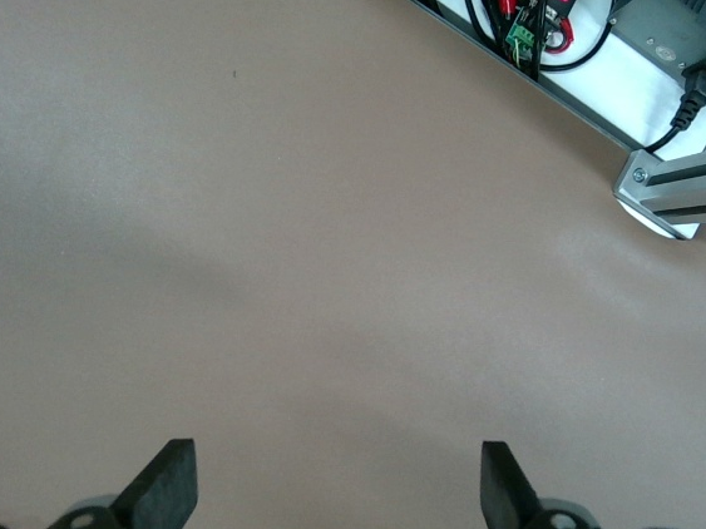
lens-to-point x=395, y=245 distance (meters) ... 0.371
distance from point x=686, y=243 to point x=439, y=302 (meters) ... 0.225
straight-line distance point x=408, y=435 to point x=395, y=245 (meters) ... 0.149
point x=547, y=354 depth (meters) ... 0.387
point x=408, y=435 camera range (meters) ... 0.373
